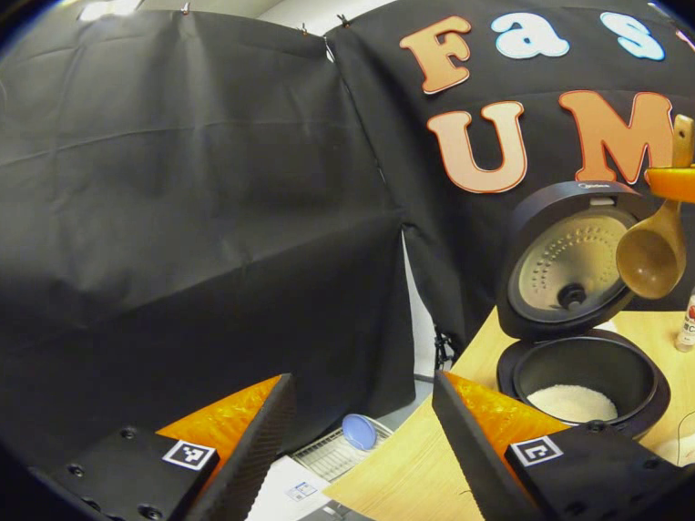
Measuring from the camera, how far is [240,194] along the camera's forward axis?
0.617m

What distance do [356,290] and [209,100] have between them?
2.518ft

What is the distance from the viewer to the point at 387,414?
1.333m

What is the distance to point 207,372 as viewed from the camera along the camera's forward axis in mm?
538

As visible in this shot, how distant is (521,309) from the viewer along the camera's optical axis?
340 mm

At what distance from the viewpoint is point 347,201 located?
902 millimetres

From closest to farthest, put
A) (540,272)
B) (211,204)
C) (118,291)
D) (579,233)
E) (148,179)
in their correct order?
1. (579,233)
2. (540,272)
3. (118,291)
4. (148,179)
5. (211,204)

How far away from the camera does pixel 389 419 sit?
4.384ft

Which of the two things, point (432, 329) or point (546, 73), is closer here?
point (546, 73)

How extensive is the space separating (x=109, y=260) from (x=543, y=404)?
0.751 meters

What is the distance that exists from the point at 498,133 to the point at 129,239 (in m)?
0.964

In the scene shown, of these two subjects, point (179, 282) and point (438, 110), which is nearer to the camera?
point (179, 282)

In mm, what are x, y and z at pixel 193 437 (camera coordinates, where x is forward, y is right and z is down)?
(75, -56, 73)

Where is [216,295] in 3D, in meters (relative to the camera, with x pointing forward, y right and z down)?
(0.548, -0.268, 0.082)

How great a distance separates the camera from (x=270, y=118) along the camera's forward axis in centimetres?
70.8

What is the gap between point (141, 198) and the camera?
1.448 feet

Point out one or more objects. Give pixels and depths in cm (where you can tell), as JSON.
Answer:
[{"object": "spoon", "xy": [654, 253]}, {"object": "table", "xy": [410, 481]}, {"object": "cooker", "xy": [583, 372], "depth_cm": 30.8}, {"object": "bottle", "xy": [694, 312]}]

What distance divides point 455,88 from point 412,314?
3.478 feet
